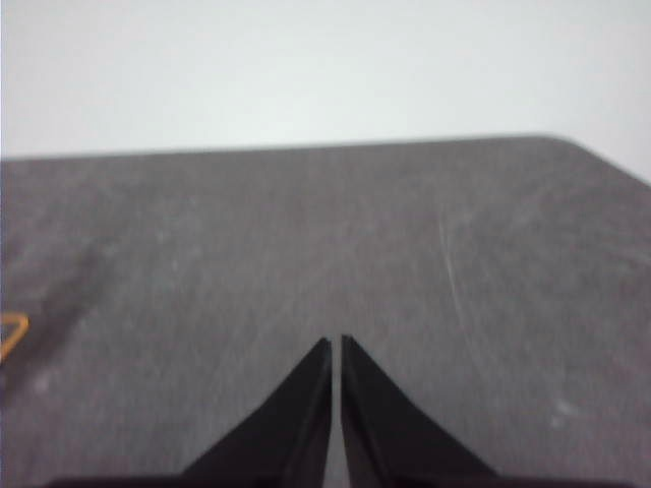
[INFO] pixel 268,461 distance from viewpoint (inches): 2.8
[INFO] range to pixel 152,332 (inches): 13.0
[INFO] camera-nearest of pixel 574,17 and pixel 497,181: pixel 497,181
